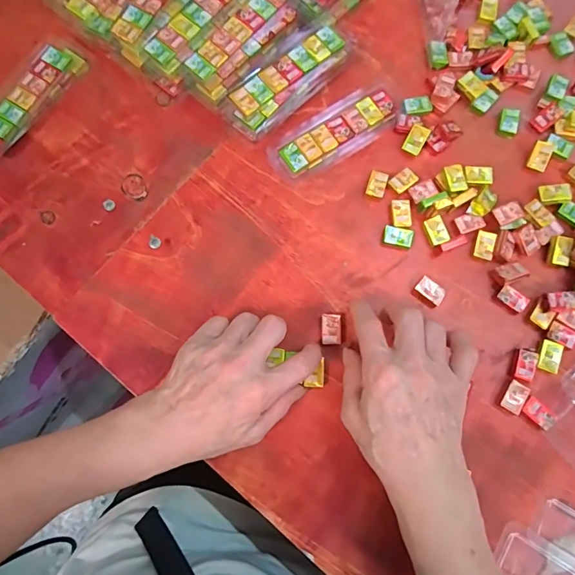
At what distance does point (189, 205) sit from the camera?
0.39 meters

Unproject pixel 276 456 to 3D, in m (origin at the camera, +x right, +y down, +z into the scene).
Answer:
(-0.009, 0.139, 0.338)

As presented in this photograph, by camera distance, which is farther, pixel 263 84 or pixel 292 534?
pixel 263 84

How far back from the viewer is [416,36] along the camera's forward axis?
426mm

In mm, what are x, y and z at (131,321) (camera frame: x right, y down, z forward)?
(-137, 30, 363)

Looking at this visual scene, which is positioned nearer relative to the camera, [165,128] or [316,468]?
[316,468]

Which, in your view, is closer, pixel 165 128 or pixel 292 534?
pixel 292 534

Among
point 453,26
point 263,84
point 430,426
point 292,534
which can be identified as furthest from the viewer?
point 453,26

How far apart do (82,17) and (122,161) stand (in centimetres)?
14.0

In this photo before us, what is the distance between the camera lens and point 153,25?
1.269 feet

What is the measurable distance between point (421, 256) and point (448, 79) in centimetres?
17.9

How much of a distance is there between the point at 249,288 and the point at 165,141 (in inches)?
6.64

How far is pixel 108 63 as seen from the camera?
41.4 cm

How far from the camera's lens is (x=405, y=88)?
41.5cm

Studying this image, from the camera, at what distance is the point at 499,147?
398 millimetres

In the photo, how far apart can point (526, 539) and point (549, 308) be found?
185 mm

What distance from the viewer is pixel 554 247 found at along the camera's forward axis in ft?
1.20

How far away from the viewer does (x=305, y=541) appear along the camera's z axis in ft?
1.06

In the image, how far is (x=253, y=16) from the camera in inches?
15.32

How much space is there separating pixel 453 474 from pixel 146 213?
1.075 feet

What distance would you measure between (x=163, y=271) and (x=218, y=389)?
0.447ft

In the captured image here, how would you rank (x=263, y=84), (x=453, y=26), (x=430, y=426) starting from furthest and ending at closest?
(x=453, y=26) > (x=263, y=84) > (x=430, y=426)

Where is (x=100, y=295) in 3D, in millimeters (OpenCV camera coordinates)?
(-166, 7, 366)
